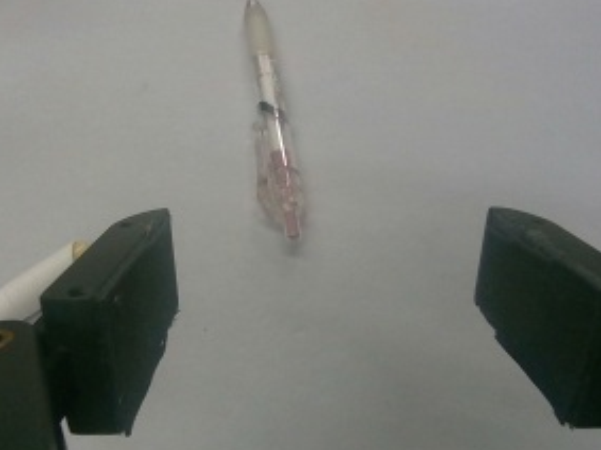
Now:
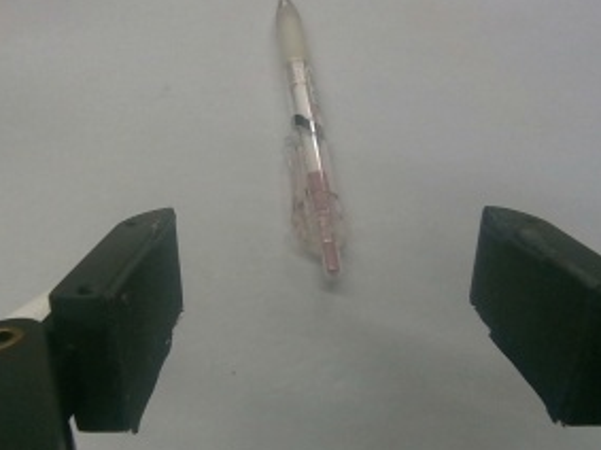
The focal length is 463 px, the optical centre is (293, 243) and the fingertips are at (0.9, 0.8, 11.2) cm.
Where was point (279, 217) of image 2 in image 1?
[246, 197]
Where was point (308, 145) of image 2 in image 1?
[272, 128]
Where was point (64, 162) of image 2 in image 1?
[51, 157]
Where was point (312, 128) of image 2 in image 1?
[275, 113]
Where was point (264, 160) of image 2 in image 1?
[233, 144]
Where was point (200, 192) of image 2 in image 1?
[176, 177]
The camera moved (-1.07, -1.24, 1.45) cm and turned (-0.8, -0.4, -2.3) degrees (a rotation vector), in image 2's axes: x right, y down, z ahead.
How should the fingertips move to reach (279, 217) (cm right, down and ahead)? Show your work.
Match in image 1: (246, 197)
Lens distortion: small
Corrected for the turn = (246, 197) rotated by (0.8, 0.4, 2.3) degrees = (251, 189)
Disparity in x = 251 − 279 = -28 px
Pixels from centre = 251 − 293 = -42 px
Depth = (focal length × move right − pixels from centre × move ahead) / disparity = (463 × (-1.07) − (-42) × 1.45) / (-28) = (-495.41 − (-60.9)) / (-28) = -434.51 / (-28) = 15.5 cm
Right of the camera = (x − centre x) × depth / focal length = (279 − 293) × 15.5 / 463 = -0.5 cm
Down from the camera = (y − centre y) × depth / focal length = (217 − 243) × 15.5 / 463 = -0.9 cm
From the fingertips = (right, down, depth) − fingertips = (-0.5, -0.9, 15.5) − (0.9, 0.8, 11.2) = (-1.4, -1.7, 4.3) cm
Between the fingers? no
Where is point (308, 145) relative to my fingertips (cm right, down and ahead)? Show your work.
Match in image 1: (272, 128)
Lens distortion: small
Corrected for the turn = (272, 128) rotated by (0.8, 0.4, 2.3) degrees = (280, 120)
Disparity in x = 280 − 308 = -28 px
Pixels from centre = 280 − 293 = -13 px
Depth = (focal length × move right − pixels from centre × move ahead) / disparity = (463 × (-1.07) − (-13) × 1.45) / (-28) = (-495.41 − (-18.85)) / (-28) = -476.56 / (-28) = 17.0 cm
Right of the camera = (x − centre x) × depth / focal length = (308 − 293) × 17.0 / 463 = 0.6 cm
Down from the camera = (y − centre y) × depth / focal length = (145 − 243) × 17.0 / 463 = -3.6 cm
From the fingertips = (right, down, depth) − fingertips = (0.6, -3.6, 17.0) − (0.9, 0.8, 11.2) = (-0.3, -4.4, 5.8) cm
Between the fingers? no
